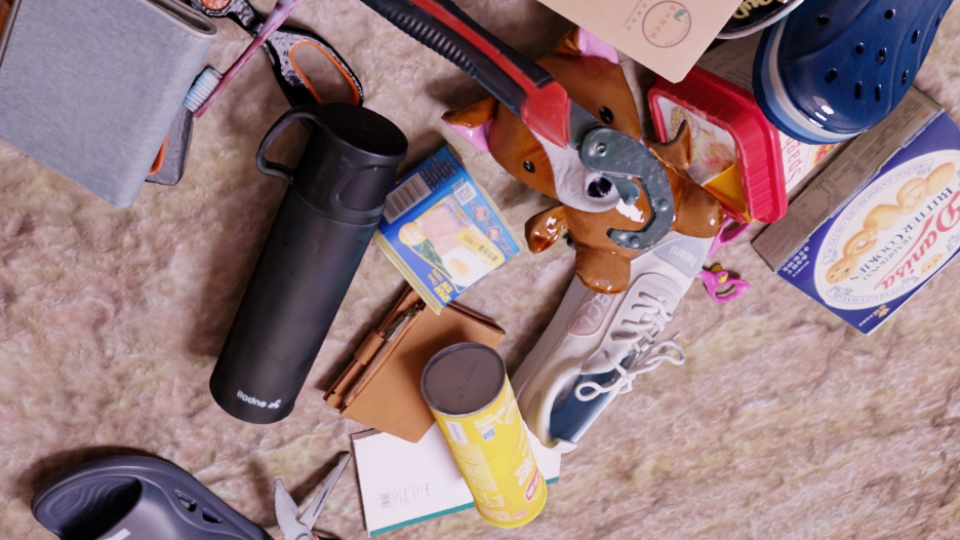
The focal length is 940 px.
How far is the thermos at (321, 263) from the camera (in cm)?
65.7
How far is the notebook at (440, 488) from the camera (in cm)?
91.3
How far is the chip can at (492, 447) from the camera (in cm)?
81.9
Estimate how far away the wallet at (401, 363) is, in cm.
79.2
